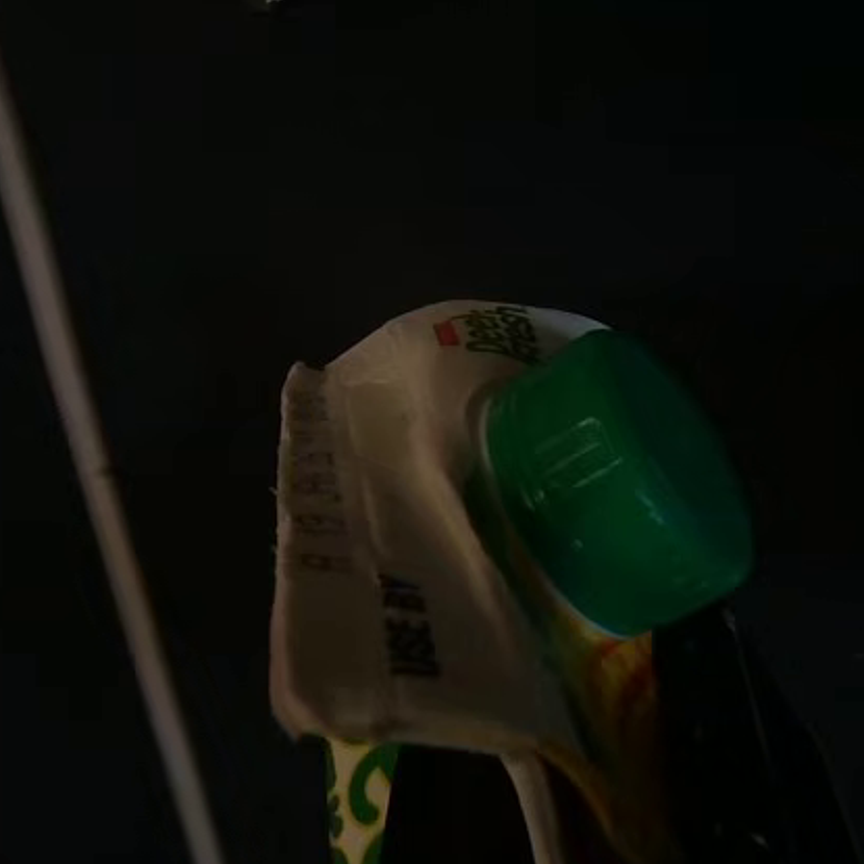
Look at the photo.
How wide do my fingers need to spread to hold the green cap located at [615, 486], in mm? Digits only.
19
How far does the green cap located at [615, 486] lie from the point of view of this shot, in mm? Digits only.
66
